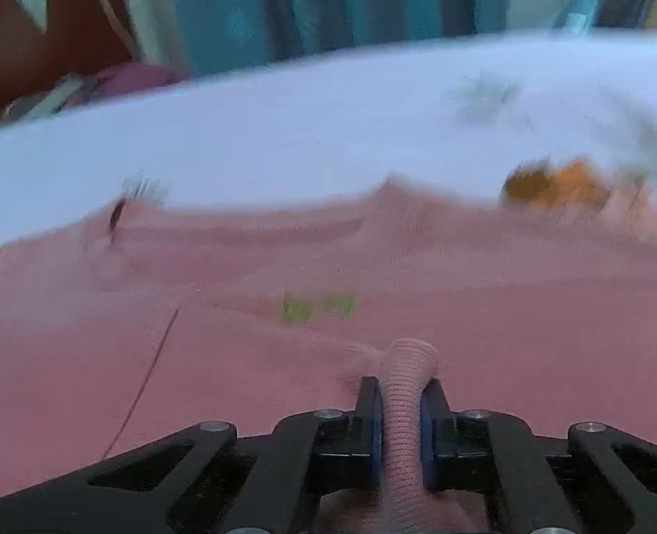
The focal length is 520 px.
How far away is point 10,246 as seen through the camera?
30.3cm

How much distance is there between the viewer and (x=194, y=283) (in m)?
0.23

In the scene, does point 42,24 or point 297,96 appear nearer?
point 297,96

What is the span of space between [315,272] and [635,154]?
7.03 inches

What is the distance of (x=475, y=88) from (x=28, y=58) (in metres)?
1.59

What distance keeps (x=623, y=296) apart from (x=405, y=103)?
0.19m

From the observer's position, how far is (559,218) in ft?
0.71

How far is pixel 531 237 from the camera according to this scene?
0.21 meters

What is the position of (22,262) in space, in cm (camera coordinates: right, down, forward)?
(-19.1, -0.2, 28.3)

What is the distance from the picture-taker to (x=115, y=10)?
1.22 m

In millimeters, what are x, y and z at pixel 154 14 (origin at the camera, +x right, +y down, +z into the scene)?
(-496, -677, 1247)

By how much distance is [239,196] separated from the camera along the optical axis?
0.918 feet

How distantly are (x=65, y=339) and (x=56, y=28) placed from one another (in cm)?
146.5

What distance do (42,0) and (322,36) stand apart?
0.89 m

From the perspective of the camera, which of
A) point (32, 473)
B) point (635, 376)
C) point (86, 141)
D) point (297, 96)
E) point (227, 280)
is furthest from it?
point (86, 141)

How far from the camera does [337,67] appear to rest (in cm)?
37.7

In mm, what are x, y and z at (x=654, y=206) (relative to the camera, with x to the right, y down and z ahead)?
(153, -29, 210)

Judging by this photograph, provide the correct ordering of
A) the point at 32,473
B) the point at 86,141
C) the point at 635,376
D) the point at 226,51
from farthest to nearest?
the point at 226,51
the point at 86,141
the point at 32,473
the point at 635,376

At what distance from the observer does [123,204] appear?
302 mm

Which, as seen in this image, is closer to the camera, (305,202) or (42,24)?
(305,202)

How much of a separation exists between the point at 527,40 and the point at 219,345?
32.0cm

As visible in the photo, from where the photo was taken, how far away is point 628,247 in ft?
0.63
